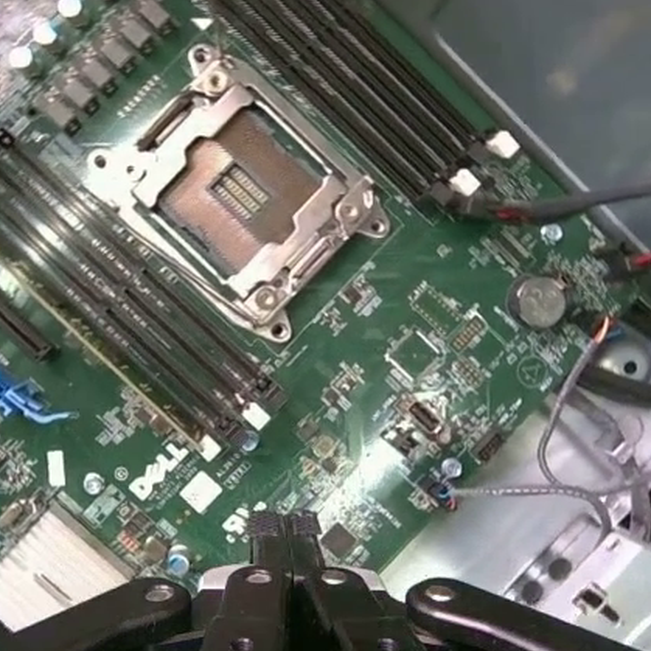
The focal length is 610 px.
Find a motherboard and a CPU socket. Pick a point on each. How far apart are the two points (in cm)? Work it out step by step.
Motherboard: at (123, 278), depth: about 23.4 cm
CPU socket: at (230, 185), depth: about 23.7 cm
Offset across the image: about 5.5 cm
Depth offset = 23.7 - 23.4 = 0.3 cm
Total distance = sqrt(offset across the image^2 + depth offset^2) = sqrt(5.5^2 + 0.3^2) = 5.5 cm
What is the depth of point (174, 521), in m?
0.242
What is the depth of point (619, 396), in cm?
26.2
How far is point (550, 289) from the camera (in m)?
0.240
